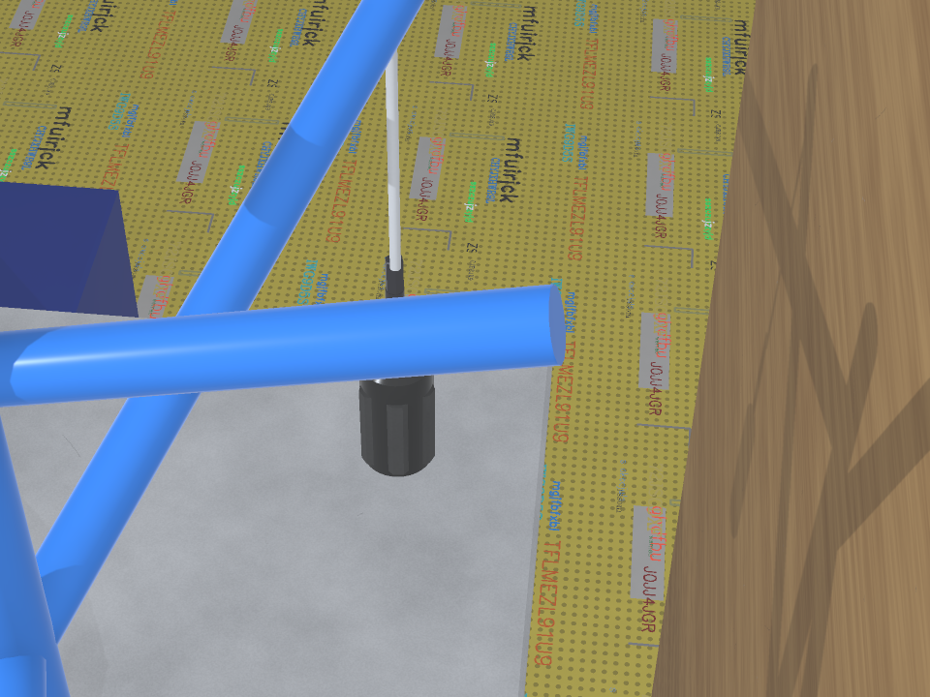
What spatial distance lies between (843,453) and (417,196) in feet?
6.25

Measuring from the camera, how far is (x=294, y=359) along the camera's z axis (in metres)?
0.26

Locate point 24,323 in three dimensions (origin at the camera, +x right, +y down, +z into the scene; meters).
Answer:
(-0.201, -0.011, 0.838)

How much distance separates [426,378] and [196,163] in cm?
190.0

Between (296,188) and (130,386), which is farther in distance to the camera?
(296,188)

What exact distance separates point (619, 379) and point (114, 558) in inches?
53.63

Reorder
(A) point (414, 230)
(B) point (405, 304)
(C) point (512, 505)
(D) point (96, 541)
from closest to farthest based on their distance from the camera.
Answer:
(B) point (405, 304) < (D) point (96, 541) < (C) point (512, 505) < (A) point (414, 230)

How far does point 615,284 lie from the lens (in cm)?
217.8

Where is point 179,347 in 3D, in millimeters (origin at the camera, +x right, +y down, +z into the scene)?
(-41, 0, 261)

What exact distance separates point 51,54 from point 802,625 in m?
2.19

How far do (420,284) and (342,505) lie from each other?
1416mm

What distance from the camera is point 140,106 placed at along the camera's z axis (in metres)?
2.40

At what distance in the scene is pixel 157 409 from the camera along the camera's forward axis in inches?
13.51

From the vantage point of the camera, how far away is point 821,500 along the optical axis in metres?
0.42

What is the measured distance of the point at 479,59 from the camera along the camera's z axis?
2.48 metres

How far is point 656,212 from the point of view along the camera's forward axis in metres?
2.27

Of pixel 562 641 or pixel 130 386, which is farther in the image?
pixel 562 641

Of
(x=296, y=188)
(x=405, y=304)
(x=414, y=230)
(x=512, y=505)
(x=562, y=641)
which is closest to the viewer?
(x=405, y=304)

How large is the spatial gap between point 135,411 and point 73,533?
0.085ft

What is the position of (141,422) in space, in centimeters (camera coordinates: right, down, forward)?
(-6.0, 1.4, 34.1)

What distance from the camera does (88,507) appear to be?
0.33 metres

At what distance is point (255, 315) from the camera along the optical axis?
10.28 inches
